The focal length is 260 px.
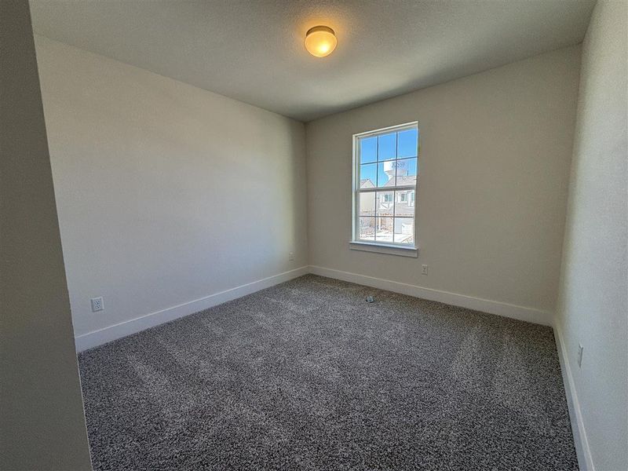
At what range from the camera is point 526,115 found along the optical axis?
7.71 ft

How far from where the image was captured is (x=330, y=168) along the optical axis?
3.87m

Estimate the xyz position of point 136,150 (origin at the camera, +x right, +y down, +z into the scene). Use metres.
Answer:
(-1.65, -0.79, 2.40)

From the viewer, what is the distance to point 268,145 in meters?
3.56

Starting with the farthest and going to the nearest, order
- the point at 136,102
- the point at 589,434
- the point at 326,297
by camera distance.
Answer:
the point at 326,297
the point at 136,102
the point at 589,434

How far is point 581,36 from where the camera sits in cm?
199

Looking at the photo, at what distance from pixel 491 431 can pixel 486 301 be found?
1.68m

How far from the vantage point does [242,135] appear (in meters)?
3.22

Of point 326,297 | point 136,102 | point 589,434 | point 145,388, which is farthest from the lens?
point 326,297

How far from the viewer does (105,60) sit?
2.17 meters

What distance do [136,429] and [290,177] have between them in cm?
323

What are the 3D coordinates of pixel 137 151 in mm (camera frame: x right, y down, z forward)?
(-1648, -789, 2402)

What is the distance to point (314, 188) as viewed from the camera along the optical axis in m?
4.11

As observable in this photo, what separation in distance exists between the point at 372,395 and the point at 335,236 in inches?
100

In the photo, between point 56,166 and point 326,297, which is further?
point 326,297

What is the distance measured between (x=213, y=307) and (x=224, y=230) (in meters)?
0.92

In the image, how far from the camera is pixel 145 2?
63.6 inches

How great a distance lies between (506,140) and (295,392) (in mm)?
2861

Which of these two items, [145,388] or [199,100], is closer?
[145,388]

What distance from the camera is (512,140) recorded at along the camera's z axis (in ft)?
8.00

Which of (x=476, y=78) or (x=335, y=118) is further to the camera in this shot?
(x=335, y=118)

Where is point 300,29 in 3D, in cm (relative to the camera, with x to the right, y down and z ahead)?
(-10, -150, 186)

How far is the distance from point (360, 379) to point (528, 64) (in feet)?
9.92
